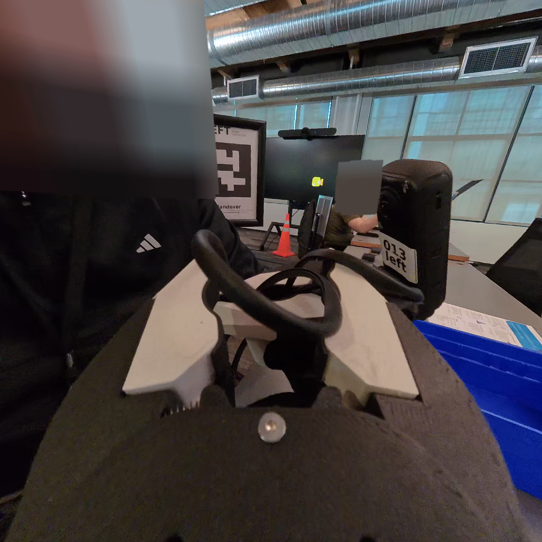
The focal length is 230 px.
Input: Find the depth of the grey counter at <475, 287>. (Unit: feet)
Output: 3.4 feet
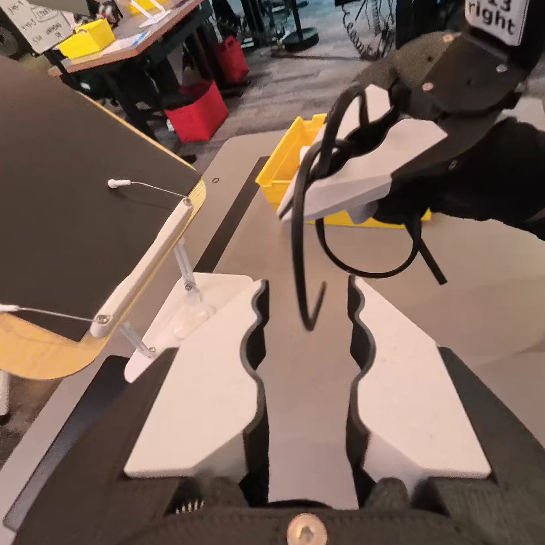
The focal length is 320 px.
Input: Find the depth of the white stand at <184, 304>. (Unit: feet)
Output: 1.9 feet
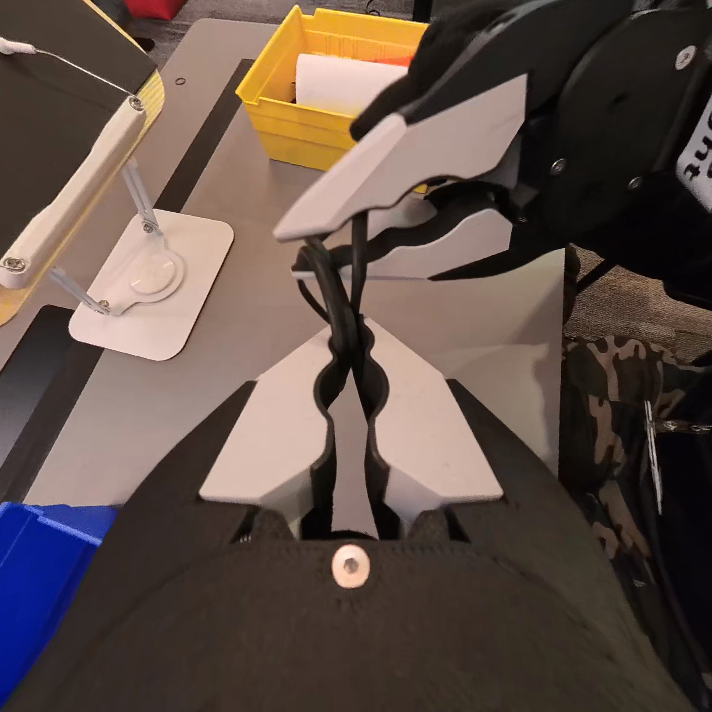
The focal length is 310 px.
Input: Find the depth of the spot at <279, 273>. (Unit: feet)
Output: 1.4 feet
